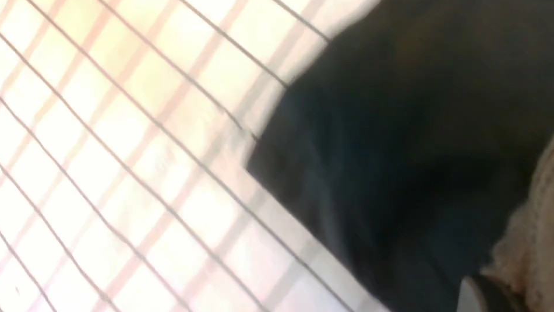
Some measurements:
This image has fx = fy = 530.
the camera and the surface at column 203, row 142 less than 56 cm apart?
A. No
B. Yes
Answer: B
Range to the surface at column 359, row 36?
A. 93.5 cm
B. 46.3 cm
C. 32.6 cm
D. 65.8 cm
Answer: C
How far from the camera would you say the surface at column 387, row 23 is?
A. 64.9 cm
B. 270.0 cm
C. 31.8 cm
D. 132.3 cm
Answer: C
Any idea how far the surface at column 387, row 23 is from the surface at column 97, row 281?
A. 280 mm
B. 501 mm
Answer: A
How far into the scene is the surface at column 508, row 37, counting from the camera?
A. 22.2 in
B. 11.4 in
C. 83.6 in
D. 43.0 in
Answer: B
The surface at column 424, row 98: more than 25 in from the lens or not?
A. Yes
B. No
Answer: B
